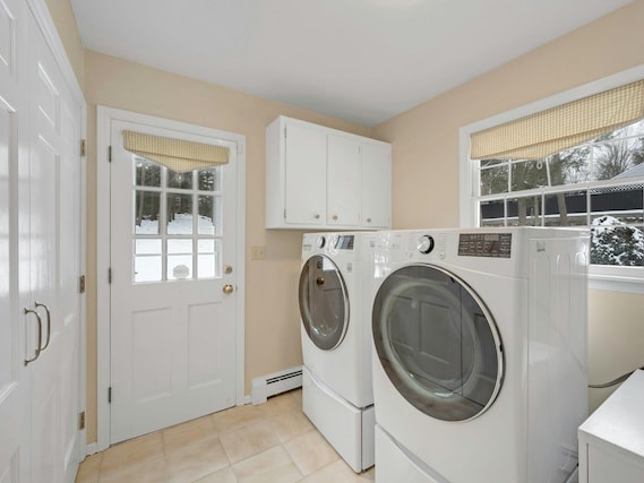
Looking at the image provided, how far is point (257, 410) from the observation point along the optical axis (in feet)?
7.33

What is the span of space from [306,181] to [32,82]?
60.1 inches

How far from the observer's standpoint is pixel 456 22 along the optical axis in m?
1.54

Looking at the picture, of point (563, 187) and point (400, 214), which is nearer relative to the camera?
point (563, 187)

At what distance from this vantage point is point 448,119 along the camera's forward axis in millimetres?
2232

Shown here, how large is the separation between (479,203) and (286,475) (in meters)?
2.09

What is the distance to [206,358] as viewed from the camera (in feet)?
7.14

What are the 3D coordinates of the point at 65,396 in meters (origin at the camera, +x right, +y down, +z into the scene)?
(-1.18, 0.72, 1.43)

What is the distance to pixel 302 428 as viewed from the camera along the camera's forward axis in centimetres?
201

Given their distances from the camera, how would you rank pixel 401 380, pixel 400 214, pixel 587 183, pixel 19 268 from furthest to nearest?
pixel 400 214 → pixel 587 183 → pixel 401 380 → pixel 19 268

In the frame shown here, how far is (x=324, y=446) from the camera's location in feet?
6.01

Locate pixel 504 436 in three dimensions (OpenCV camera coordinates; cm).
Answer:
(60, 64, 95)

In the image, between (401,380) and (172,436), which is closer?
(401,380)

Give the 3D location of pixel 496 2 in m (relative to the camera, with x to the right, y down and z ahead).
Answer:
(0.85, -1.16, 1.40)

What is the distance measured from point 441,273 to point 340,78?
65.1 inches

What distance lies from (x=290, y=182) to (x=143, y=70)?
117 cm

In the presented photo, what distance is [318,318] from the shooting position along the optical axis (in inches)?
77.3

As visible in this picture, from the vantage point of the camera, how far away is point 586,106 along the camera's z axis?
1.52 metres

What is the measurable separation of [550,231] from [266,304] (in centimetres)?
196

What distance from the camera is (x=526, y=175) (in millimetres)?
1849

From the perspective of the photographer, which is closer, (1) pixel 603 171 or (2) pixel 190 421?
(1) pixel 603 171

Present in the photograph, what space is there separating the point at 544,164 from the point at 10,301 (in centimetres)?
247

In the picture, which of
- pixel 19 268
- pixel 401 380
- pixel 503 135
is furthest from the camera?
pixel 503 135
